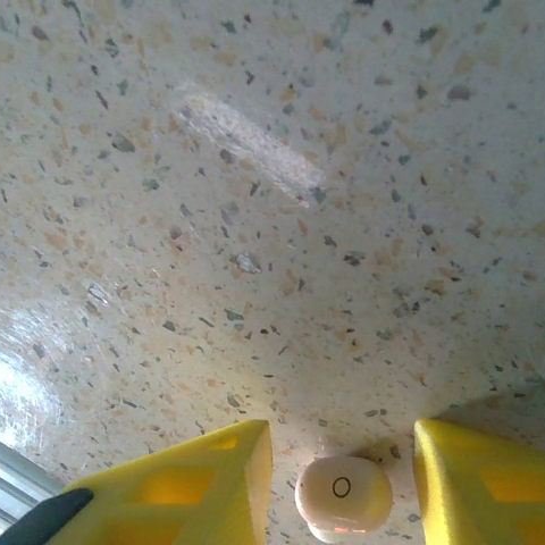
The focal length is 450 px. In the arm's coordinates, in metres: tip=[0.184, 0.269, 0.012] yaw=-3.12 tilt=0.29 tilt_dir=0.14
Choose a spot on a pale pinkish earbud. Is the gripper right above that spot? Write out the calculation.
Pale pinkish earbud: at (343, 494)
Where the gripper would land: (348, 427)
Offset right in the picture ≈ 0.002 m
Offset up in the picture ≈ -0.009 m
Picture right, in the arm's axes = (cos(yaw), sin(yaw)) = (cos(-3.12), sin(-3.12)) = (-1.000, -0.022)
Picture up, in the arm's axes = (-sin(yaw), cos(yaw)) = (0.022, -1.000)
Move = offset right * picture right + offset up * picture up = 0.002 * (-1.000, -0.022) + (-0.009) * (0.022, -1.000) = (-0.002, 0.009) m
Goal = tip + move = (0.184, 0.269) + (-0.002, 0.009) = (0.182, 0.278) m
Distance to move = sqrt((-0.002)^2 + 0.009^2) = 0.009 m
Lined up (within 0.02 m)? 0.009 < 0.02, so yes
